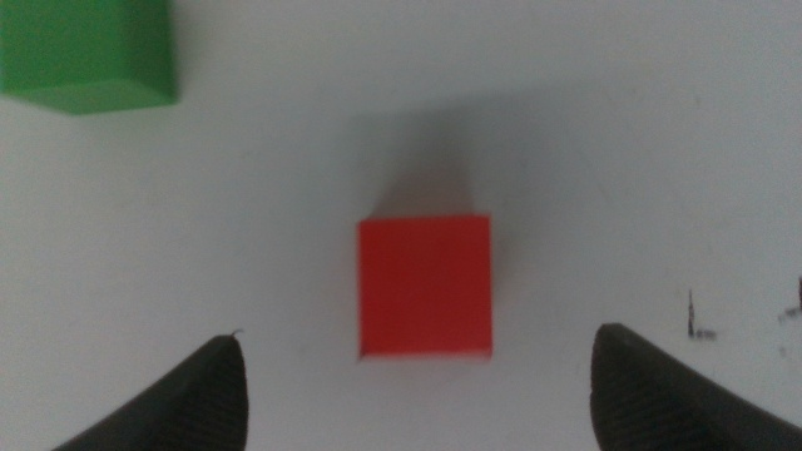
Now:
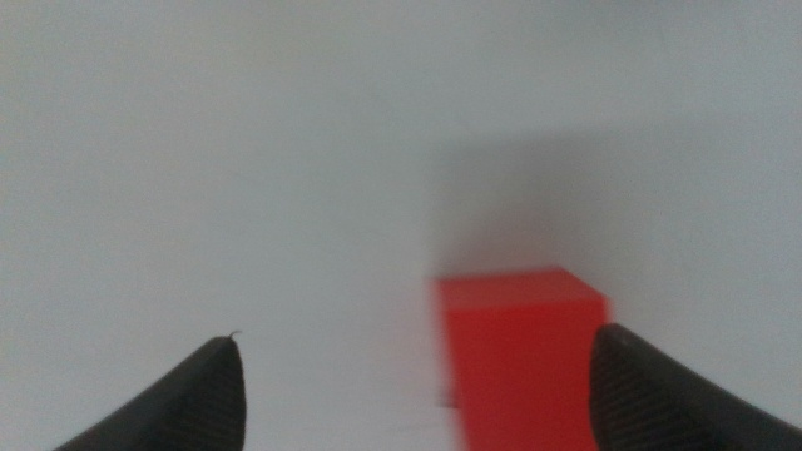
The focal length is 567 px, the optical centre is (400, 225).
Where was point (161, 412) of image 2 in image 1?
on the gripper
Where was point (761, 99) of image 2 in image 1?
out of view
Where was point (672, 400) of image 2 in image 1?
on the gripper
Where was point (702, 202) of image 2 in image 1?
out of view
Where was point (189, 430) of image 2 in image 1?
on the gripper
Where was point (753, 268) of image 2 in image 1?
out of view
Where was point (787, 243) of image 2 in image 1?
out of view
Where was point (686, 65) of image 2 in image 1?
out of view
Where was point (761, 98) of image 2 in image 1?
out of view
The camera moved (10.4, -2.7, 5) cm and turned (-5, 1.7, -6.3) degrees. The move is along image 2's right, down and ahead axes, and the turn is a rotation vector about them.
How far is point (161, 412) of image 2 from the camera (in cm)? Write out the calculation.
Match in image 1: it moves with the camera, so can't triangulate
Depth by eye ≈ 8.5 cm
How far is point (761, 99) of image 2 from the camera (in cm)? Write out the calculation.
Match in image 1: out of view, so can't triangulate
Depth by eye ≈ 20.8 cm
